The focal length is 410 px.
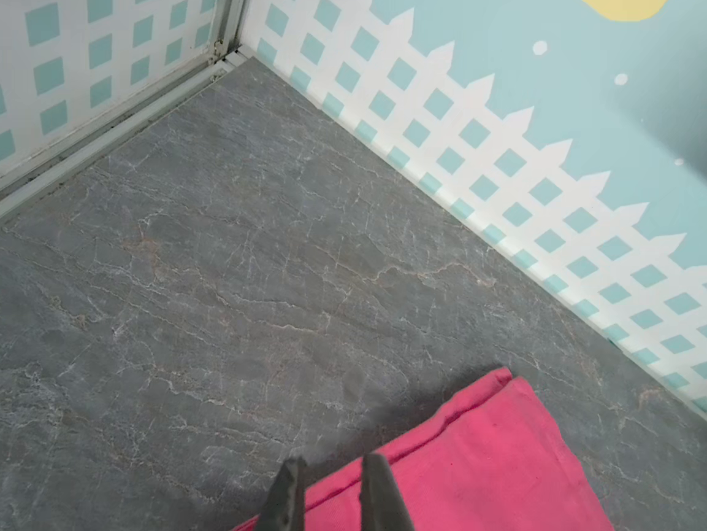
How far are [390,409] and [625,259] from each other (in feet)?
1.309

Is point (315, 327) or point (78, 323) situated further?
point (315, 327)

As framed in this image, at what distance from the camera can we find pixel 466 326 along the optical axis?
0.504 meters

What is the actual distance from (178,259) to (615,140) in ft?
1.632

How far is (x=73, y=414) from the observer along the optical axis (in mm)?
287

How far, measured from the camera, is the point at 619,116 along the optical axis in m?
0.474

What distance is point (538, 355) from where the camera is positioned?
536 millimetres

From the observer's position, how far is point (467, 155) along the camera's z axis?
56.9cm

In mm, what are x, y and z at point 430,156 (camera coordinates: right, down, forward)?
(109, -147, 591)

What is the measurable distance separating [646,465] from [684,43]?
45.0 centimetres

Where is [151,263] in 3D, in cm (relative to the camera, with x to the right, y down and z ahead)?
(-18.2, -0.3, 36.2)

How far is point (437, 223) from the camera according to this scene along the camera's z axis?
56.6 centimetres

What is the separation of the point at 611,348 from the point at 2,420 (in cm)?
69.6

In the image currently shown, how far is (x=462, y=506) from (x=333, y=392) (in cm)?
14.9

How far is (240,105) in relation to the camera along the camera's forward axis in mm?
501

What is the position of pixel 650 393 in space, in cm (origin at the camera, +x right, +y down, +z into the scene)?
(41.3, 16.5, 60.5)

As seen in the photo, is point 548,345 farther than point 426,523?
Yes

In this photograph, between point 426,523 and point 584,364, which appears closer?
point 426,523

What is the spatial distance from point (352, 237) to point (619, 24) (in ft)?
1.111

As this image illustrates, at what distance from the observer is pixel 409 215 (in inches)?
21.61

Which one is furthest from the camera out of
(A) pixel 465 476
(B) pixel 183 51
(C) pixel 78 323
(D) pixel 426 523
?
(B) pixel 183 51

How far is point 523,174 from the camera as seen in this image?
556mm

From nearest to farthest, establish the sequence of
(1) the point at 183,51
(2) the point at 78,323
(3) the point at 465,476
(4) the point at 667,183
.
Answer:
(2) the point at 78,323 < (3) the point at 465,476 < (4) the point at 667,183 < (1) the point at 183,51
